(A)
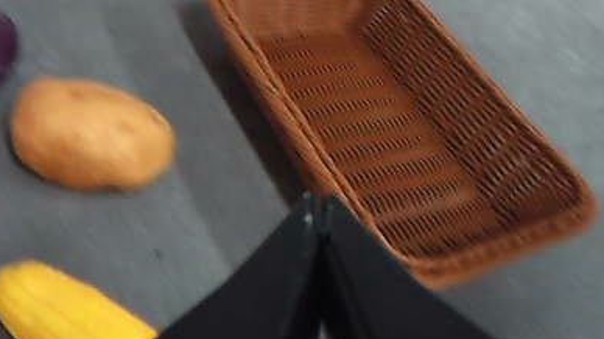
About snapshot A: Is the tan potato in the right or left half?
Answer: left
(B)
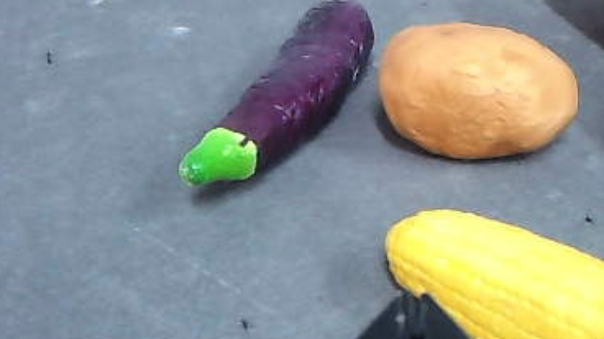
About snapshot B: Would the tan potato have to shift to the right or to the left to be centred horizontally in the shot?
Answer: left
